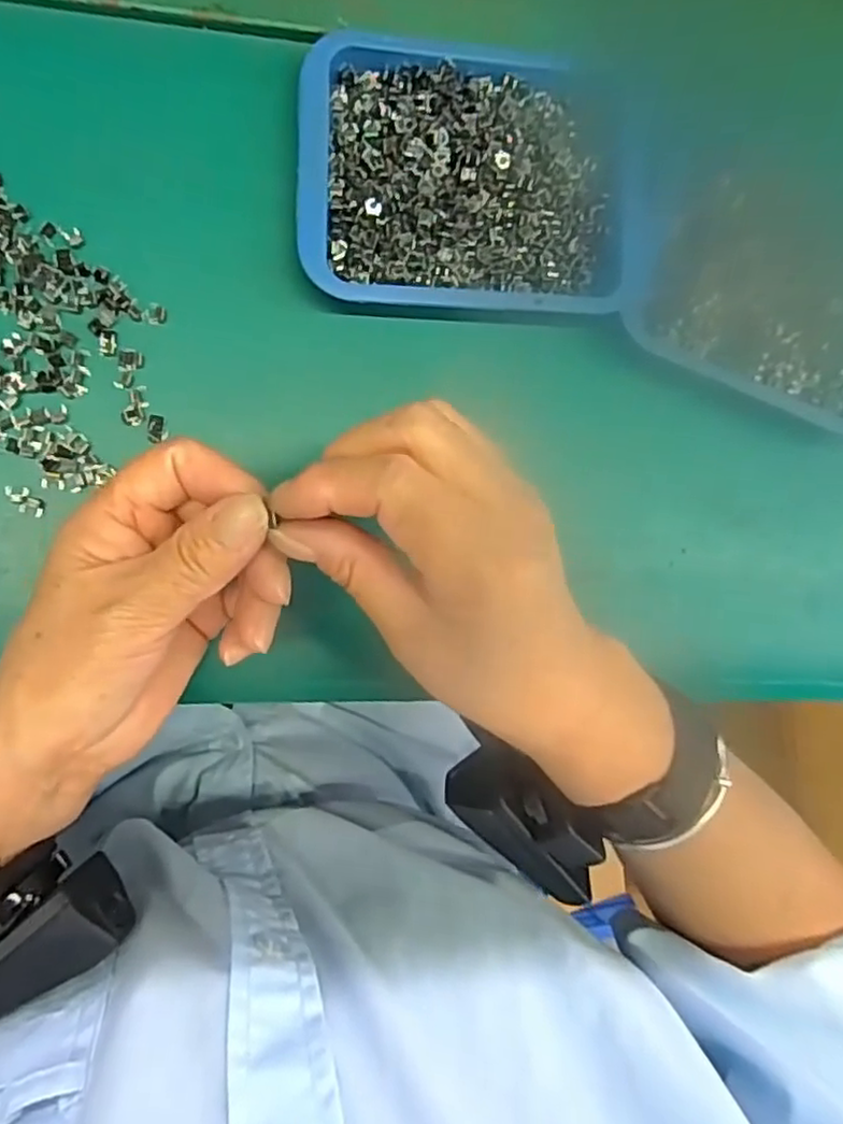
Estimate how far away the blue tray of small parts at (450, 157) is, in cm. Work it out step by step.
Opposite edges: (296, 173), (646, 173)
Real size ≈ 16.0 cm
Size in pixels = 646 - 296 = 350 px
Focal length ≈ 700 px
Distance = focal length · real size / size in pixels = 700 · 16.0 / 350 = 32.0 cm
